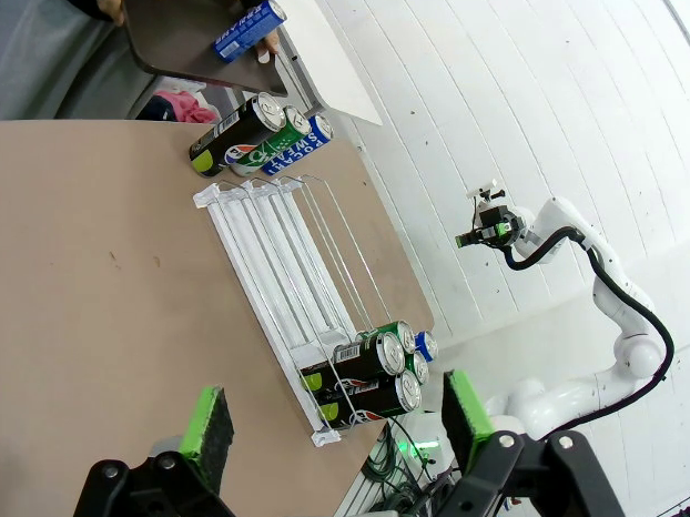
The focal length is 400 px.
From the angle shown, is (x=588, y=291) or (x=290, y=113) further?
(x=588, y=291)

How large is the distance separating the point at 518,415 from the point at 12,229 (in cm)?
99.8

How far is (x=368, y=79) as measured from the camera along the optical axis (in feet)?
6.64

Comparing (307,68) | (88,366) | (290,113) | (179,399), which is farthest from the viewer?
(307,68)

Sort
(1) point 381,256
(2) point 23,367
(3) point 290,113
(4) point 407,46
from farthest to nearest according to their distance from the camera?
(4) point 407,46 → (1) point 381,256 → (3) point 290,113 → (2) point 23,367

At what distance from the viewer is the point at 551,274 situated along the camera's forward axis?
1879 millimetres

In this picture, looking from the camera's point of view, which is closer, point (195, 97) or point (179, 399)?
point (179, 399)

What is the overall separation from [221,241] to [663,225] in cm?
210.2

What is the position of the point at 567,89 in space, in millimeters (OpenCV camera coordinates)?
(1108, -848, 1669)

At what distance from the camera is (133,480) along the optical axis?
9.0 cm

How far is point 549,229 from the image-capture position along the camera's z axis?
33.86 inches

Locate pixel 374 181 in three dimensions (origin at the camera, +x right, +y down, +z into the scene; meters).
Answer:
(0.159, -0.419, 2.154)

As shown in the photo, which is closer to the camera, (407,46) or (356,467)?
(356,467)

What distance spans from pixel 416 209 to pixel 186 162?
1.71 m

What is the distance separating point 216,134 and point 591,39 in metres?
2.01

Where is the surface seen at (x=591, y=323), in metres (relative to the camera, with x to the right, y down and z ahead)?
(1.287, 0.335, 1.804)

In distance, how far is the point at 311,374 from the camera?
512 millimetres

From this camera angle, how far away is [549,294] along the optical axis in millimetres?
1901

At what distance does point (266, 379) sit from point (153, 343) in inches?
6.55

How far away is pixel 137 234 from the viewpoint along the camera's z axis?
0.40 metres

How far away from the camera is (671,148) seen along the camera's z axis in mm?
1505

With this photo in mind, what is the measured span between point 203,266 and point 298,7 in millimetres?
1244

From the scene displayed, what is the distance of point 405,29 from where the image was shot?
188.4 centimetres
